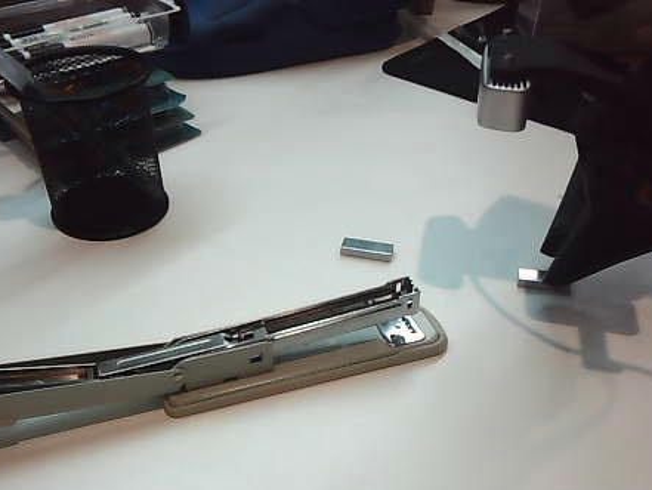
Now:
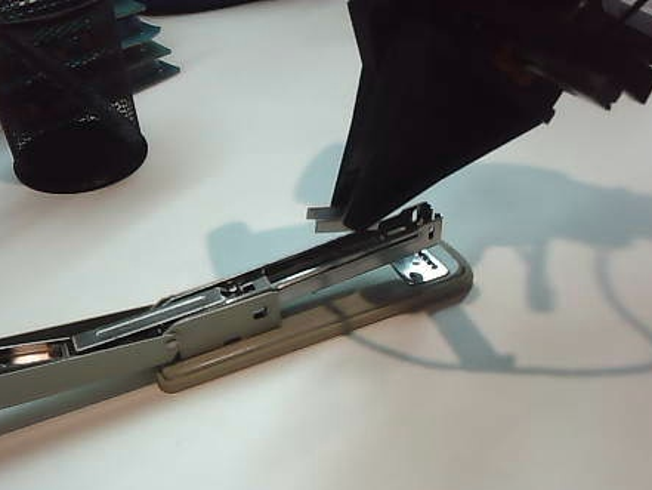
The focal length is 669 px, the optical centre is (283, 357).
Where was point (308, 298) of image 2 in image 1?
[299, 349]
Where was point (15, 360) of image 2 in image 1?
[48, 378]
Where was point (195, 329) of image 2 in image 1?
[200, 366]
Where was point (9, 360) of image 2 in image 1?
[43, 378]
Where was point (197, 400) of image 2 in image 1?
[199, 427]
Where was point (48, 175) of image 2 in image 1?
[80, 224]
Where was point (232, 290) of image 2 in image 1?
[235, 337]
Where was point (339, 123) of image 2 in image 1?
[340, 189]
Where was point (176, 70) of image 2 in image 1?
[198, 132]
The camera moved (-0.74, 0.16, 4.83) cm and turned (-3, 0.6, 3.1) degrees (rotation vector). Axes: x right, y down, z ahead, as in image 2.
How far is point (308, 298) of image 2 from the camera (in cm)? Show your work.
In image 1: (299, 349)
Lens distortion: small
Without the rotation = (299, 349) rotated by (3, -0.6, -3.1) degrees = (291, 313)
Parallax in x = 291 − 308 = -17 px
Pixels from centre = 291 − 283 = 8 px
Depth = (focal length × move right − pixels from centre × move ahead) / parallax = (669 × (-0.74) − 8 × 4.83) / (-17) = (-495.06 − 38.64) / (-17) = -533.7 / (-17) = 31.4 cm
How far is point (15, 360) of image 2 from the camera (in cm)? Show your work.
In image 1: (48, 378)
Lens distortion: small
Without the rotation = (48, 378) rotated by (3, -0.6, -3.1) degrees = (41, 356)
Parallax in x = 41 − 15 = 26 px
Pixels from centre = 41 − 283 = -242 px
Depth = (focal length × move right − pixels from centre × move ahead) / parallax = (669 × (-0.74) − (-242) × 4.83) / 26 = (-495.06 − (-1168.86)) / 26 = 673.8 / 26 = 25.9 cm
